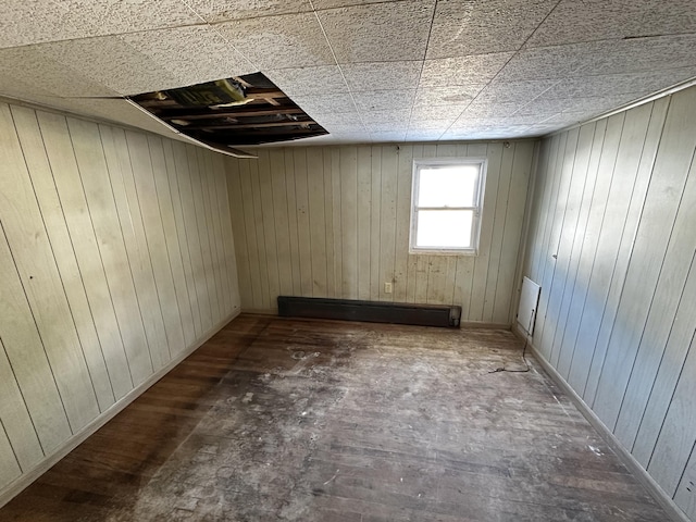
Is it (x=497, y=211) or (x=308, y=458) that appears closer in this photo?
(x=308, y=458)

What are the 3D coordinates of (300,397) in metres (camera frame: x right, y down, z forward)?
(-0.39, 1.13, 2.33)

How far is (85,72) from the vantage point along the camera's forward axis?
1.18 meters

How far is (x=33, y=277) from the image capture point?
165 cm

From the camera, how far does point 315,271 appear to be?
3.67m

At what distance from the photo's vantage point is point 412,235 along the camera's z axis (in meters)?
3.38

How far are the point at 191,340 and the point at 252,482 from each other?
181cm

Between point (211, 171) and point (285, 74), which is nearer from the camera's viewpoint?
point (285, 74)

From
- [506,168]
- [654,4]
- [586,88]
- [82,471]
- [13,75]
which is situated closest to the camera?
[654,4]

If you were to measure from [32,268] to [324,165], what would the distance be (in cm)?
258

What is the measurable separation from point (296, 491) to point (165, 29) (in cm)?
217

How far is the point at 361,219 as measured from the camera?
11.2ft

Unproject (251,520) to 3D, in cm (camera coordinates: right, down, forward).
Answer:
(-50, 134, 146)

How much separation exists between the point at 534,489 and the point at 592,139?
2.41m

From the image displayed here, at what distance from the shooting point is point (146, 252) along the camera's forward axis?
2418 millimetres

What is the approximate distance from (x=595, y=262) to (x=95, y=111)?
3.52 m

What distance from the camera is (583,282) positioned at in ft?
7.14

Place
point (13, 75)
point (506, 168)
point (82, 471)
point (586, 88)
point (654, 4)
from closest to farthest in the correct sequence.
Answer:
point (654, 4)
point (13, 75)
point (586, 88)
point (82, 471)
point (506, 168)

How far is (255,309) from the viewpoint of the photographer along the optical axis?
12.9 ft

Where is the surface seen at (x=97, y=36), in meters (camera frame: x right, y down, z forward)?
(-0.81, -0.72, 0.91)

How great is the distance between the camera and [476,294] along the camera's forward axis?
11.1 feet

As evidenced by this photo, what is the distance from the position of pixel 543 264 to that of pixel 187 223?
3587 mm

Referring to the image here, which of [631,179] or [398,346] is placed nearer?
[631,179]
